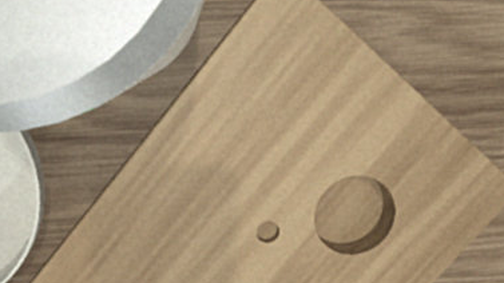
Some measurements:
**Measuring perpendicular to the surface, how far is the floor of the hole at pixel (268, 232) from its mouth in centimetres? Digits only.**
0.4

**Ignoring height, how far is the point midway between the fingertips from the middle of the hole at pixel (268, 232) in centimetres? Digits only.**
2.5

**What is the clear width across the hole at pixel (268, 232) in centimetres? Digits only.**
0.9

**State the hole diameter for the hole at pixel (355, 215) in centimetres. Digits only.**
3.3

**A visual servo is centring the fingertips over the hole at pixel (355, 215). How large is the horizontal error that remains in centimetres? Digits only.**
5.8

